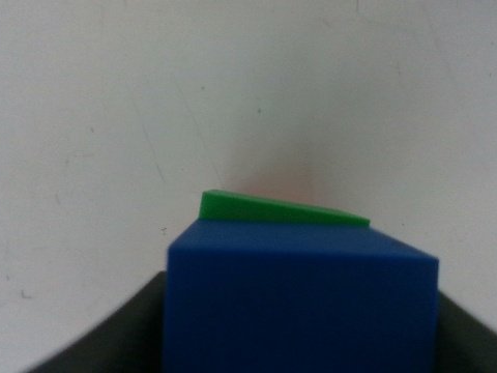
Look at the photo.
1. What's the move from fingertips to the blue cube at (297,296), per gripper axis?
right by 2mm; up by 18mm; back by 20mm
